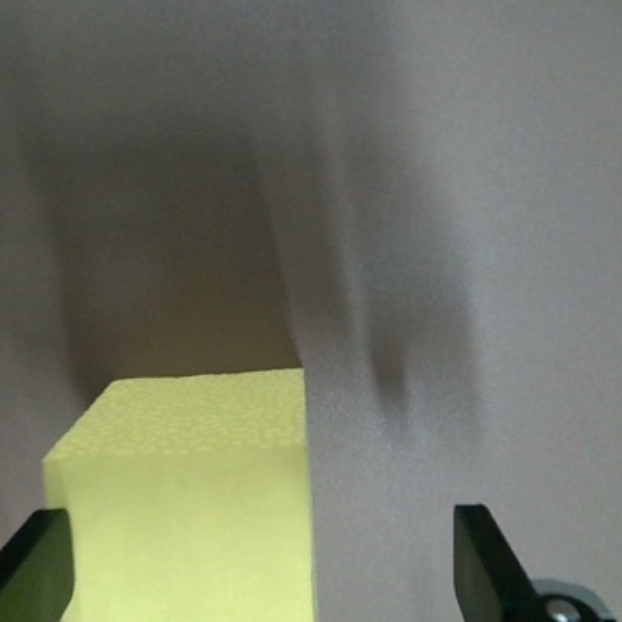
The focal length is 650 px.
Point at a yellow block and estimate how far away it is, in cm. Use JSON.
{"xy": [184, 528], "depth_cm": 14.0}
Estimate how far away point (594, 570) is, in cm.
20.8
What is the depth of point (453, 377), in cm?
19.8
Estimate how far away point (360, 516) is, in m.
0.204
